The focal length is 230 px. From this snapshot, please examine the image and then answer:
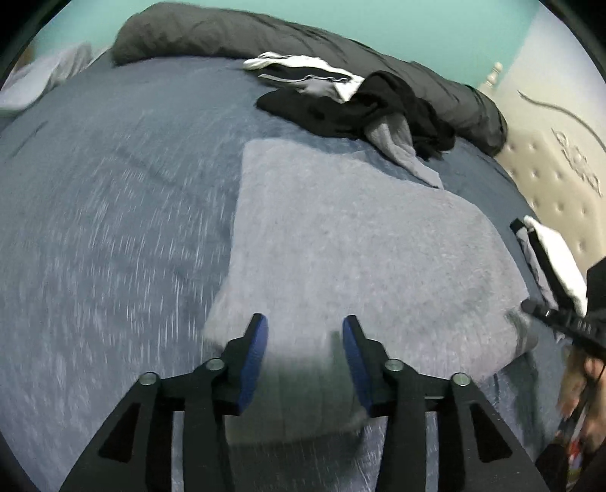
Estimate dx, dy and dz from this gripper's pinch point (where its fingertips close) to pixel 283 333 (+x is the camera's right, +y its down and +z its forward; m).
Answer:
(-0.012, 0.007, 0.010)

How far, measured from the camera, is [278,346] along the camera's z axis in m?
0.136

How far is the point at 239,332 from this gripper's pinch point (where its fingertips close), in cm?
3.7

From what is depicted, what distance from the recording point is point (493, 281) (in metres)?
0.255

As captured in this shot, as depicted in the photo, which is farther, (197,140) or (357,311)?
(197,140)

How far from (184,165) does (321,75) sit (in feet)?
1.338

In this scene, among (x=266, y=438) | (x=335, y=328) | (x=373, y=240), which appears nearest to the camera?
(x=266, y=438)

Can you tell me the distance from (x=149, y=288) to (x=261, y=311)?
0.271ft

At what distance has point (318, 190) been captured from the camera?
22.0 centimetres

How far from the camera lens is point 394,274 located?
7.88 inches

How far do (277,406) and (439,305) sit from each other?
17.0 cm

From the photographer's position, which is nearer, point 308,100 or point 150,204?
point 150,204

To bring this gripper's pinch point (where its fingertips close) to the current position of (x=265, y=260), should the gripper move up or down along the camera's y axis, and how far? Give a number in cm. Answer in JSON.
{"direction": "up", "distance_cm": 3.8}

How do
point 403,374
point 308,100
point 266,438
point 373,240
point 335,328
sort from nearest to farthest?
point 403,374 < point 266,438 < point 335,328 < point 373,240 < point 308,100

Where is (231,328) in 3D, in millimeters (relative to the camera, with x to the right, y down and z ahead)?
(-42, 37, 132)

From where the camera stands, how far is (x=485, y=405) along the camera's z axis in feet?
0.158

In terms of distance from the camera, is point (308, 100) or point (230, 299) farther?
point (308, 100)

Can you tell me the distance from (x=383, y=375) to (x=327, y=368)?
0.071 m

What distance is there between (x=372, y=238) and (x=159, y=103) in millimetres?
387

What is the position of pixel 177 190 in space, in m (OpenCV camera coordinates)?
(-0.116, -0.067, 0.190)

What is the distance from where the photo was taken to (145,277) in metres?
0.143

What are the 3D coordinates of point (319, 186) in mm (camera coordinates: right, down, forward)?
(15, -75, 222)

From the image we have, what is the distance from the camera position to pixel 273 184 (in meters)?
0.201

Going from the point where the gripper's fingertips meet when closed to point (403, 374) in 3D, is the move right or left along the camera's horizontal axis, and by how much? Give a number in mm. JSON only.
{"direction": "right", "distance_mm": 33}

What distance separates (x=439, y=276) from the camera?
22.3 centimetres

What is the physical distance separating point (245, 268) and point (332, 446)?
13.4 centimetres

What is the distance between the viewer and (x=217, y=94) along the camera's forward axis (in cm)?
32.4
